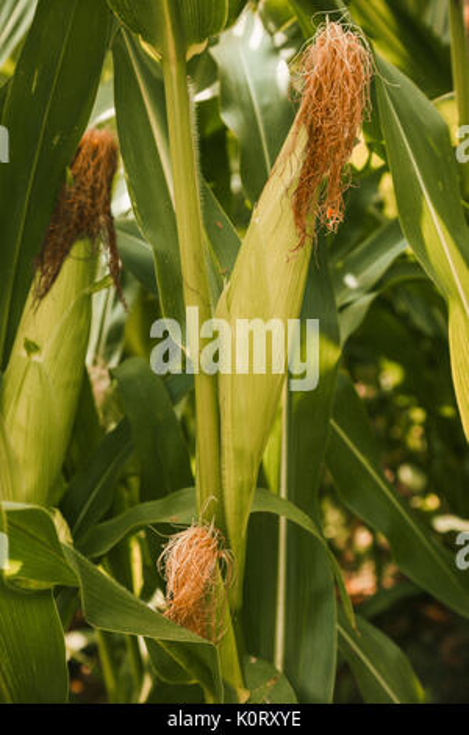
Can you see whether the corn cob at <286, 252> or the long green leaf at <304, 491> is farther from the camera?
The long green leaf
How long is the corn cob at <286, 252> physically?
0.299 m
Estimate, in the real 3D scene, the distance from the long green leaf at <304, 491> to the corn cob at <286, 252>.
0.192 m
